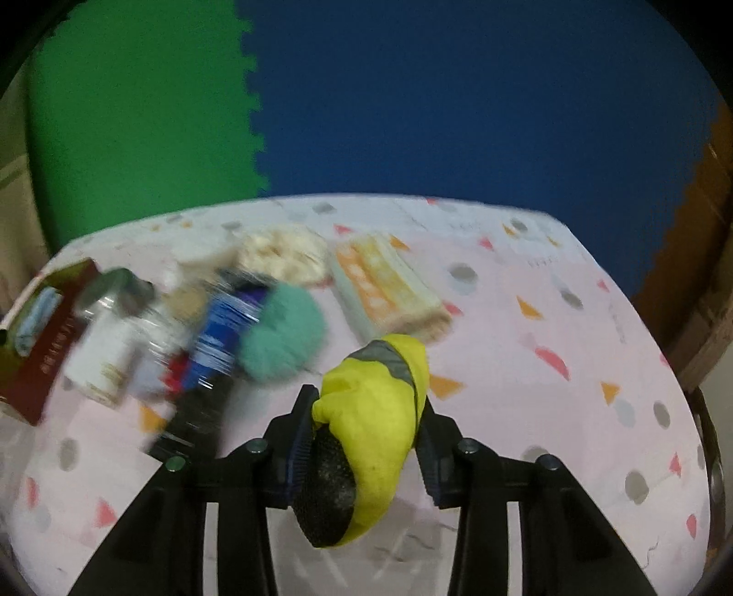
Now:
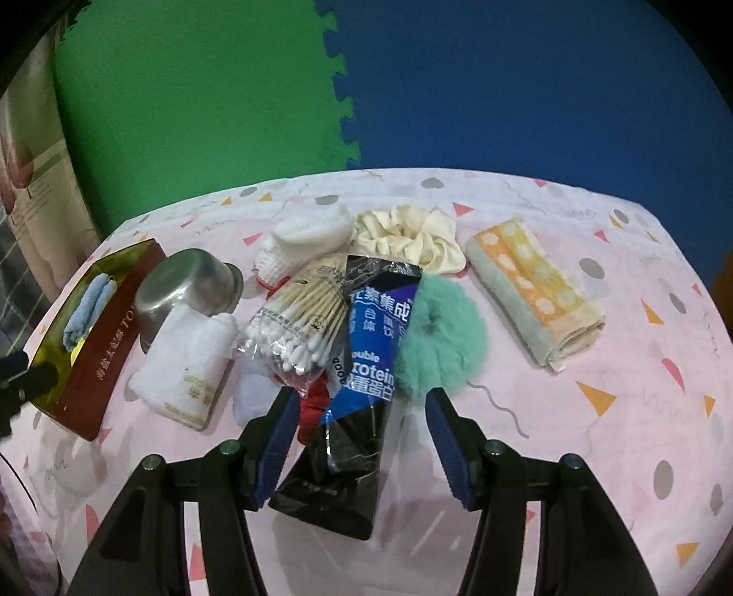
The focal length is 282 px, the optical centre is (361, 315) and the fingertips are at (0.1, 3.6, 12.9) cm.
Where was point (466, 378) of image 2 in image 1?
[296, 362]
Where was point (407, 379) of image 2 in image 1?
[245, 361]
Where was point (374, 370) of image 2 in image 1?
[217, 351]
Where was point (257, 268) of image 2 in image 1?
[162, 283]
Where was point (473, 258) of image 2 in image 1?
[333, 270]
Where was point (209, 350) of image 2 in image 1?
[120, 343]
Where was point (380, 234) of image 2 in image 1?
[257, 254]
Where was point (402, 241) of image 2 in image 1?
[270, 259]
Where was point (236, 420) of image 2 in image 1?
[135, 395]
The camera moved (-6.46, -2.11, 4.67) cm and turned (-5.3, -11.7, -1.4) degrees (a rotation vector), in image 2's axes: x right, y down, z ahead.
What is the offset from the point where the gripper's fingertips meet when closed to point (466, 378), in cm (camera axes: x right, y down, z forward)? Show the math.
Same point in image 1: (296, 362)
Lens distortion: too large to triangulate
Depth by eye ≈ 14.5 cm
Right of the camera ≈ 5.8 cm
Down from the camera ≈ 3.4 cm
From the fingertips = (right, down, depth) - fingertips = (5.8, 3.4, 14.5) - (0.1, 3.6, 12.9) = (5.7, -0.2, 1.6) cm
Is that point where the fingertips would close? no
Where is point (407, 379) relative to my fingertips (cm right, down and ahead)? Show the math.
Same point in image 1: (245, 361)
Lens distortion: too large to triangulate
Depth by eye ≈ 14.4 cm
Right of the camera = (x - centre x) * depth / focal length = (407 - 361) * 14.4 / 282 = 2.3 cm
Down from the camera = (y - centre y) * depth / focal length = (379 - 315) * 14.4 / 282 = 3.3 cm
From the fingertips = (right, down, depth) - fingertips = (2.3, 3.3, 14.4) - (0.1, 3.6, 12.9) = (2.2, -0.3, 1.5) cm
Is that point where the fingertips would close? maybe
